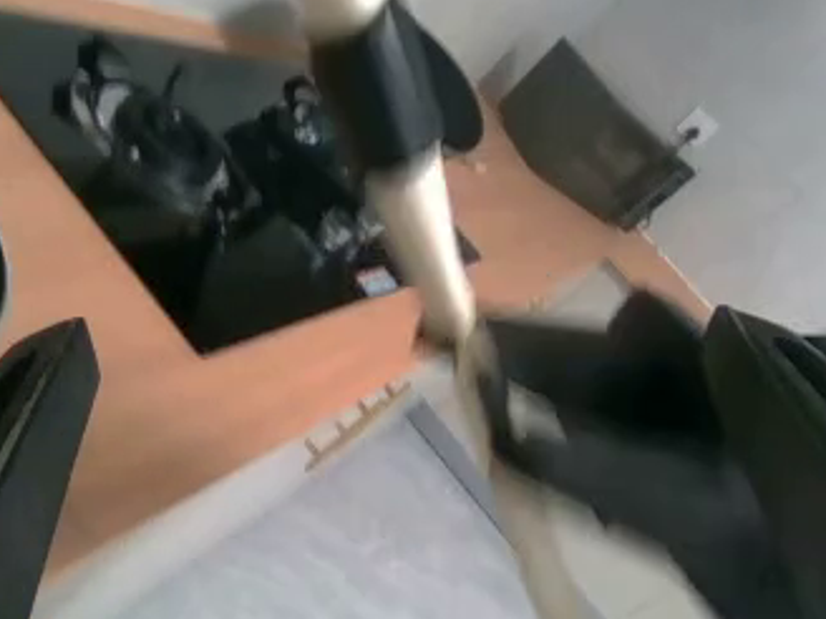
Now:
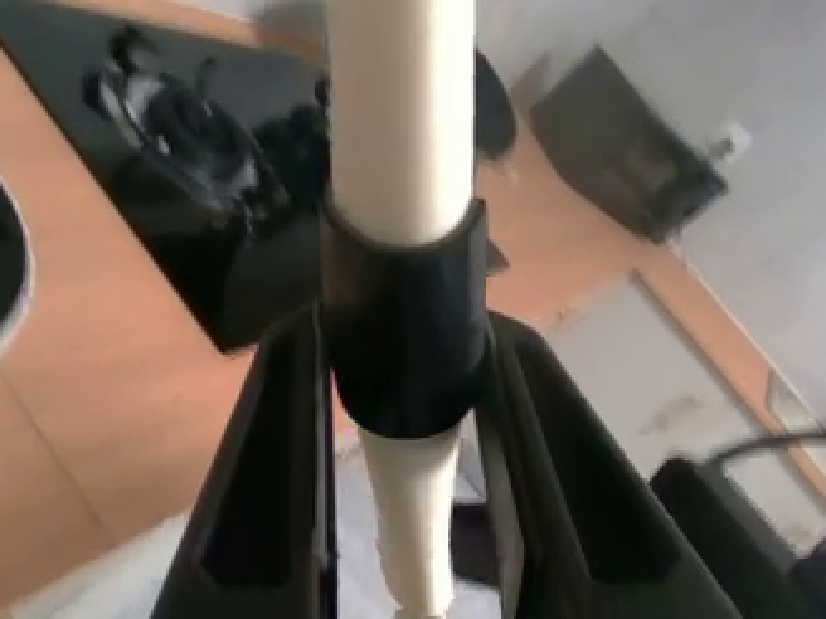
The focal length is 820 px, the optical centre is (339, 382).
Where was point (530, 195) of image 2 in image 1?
[499, 186]
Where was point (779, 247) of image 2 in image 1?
[746, 231]
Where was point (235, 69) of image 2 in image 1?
[203, 74]
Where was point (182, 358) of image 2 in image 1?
[160, 361]
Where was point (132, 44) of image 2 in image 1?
[101, 54]
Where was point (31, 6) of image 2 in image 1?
[2, 21]
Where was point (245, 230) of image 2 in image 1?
[218, 232]
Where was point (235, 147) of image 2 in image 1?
[205, 151]
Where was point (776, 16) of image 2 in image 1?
[735, 4]
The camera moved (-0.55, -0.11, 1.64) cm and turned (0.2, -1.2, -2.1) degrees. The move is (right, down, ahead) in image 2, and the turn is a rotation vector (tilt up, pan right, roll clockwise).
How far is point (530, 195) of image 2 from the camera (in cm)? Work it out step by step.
In image 1: (499, 186)
Lens distortion: small
Without the rotation = (499, 186) rotated by (-0.2, 1.2, 2.1) degrees = (524, 194)
Disparity in x = 524 - 530 = -6 px, too small to triangulate
Estimated depth ≈ 151.6 cm
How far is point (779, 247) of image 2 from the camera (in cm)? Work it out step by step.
In image 1: (746, 231)
Lens distortion: small
Without the rotation = (746, 231) rotated by (-0.2, 1.2, 2.1) degrees = (773, 248)
Disparity in x = 773 - 779 = -6 px, too small to triangulate
Estimated depth ≈ 179.0 cm
